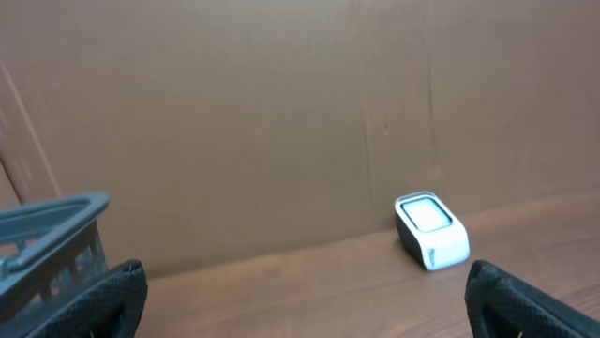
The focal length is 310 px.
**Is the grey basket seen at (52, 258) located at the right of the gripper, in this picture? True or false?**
false

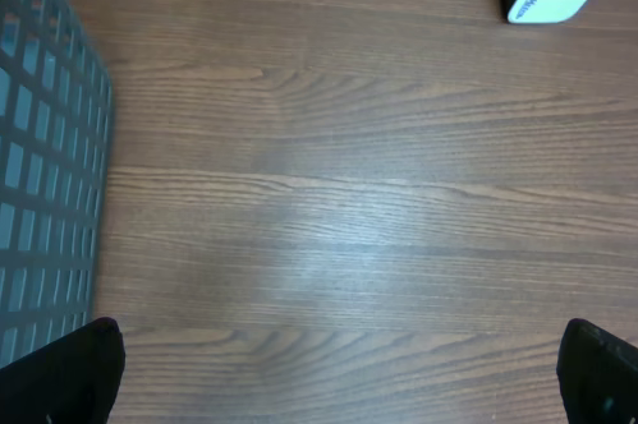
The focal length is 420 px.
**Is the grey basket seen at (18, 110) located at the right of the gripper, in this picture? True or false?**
false

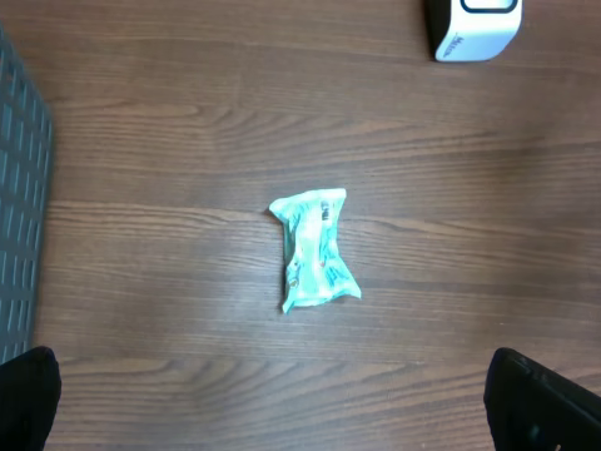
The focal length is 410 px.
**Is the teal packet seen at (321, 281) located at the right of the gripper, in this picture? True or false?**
true

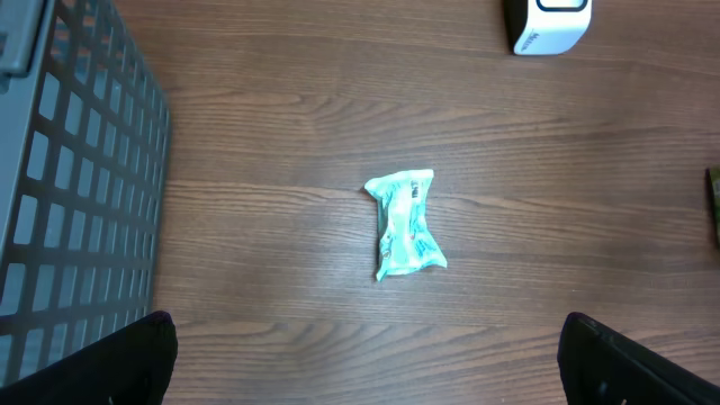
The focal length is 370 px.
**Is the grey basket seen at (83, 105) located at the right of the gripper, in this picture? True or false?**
false

